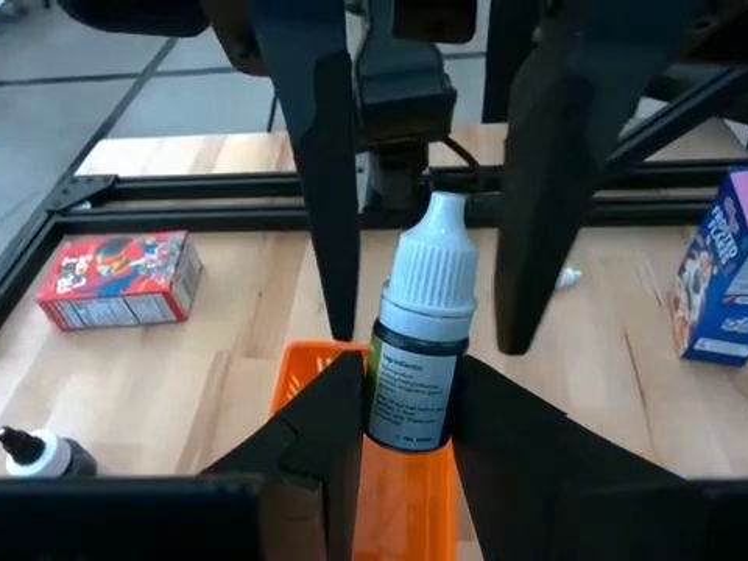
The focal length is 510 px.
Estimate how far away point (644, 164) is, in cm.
49.5
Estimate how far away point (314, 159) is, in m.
0.091
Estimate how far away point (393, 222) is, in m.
0.489
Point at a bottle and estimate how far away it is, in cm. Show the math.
Pixel: (419, 343)
Opposite edges: (396, 448), (451, 194)
Size in the image = sqrt((451 - 396)**2 + (448 - 194)**2) = 260 px
Real size ~ 4.8 cm
Distance from the camera = focal length * real size / size in the image = 510 * 4.8 / 260 = 9.4 cm
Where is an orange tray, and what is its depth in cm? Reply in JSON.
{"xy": [409, 505], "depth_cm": 32.0}
